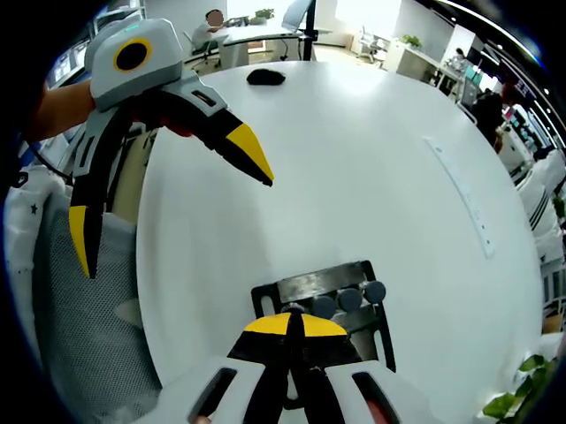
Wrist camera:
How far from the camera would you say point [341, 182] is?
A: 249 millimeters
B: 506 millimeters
A: 249 millimeters
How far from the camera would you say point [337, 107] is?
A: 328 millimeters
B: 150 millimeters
A: 328 millimeters
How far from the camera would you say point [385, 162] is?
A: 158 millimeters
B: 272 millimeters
B: 272 millimeters
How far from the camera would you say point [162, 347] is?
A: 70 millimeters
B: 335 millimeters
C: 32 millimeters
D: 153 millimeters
D: 153 millimeters
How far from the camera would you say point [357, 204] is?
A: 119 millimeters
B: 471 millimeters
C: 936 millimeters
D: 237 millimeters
D: 237 millimeters
